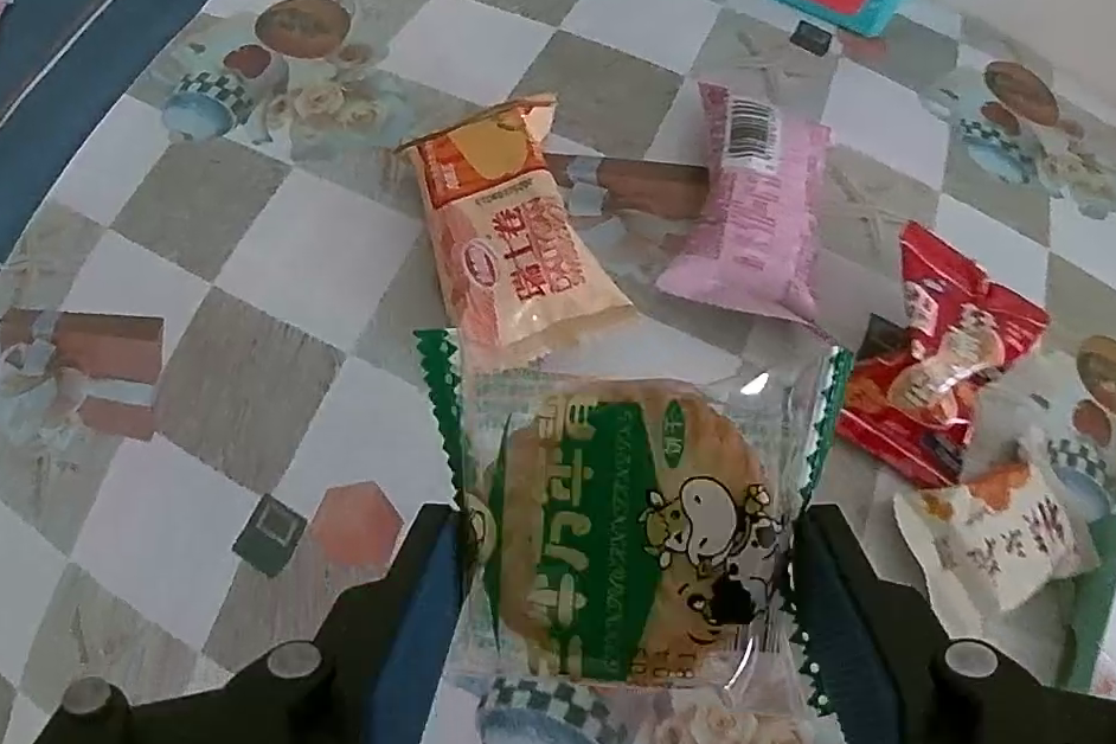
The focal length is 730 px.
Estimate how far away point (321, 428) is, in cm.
23.7
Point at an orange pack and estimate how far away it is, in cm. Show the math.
Pixel: (524, 287)
Endpoints: (437, 262), (566, 213)
Span in the image = sqrt((566 - 437)^2 + (262 - 213)^2) = 138 px
Actual span: about 4.7 cm
Distance from the camera = focal length * actual span / span in the image = 730 * 4.7 / 138 = 24.9 cm
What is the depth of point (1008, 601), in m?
0.229
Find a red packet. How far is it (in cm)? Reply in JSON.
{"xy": [906, 399], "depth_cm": 24.0}
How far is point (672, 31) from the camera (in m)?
0.333
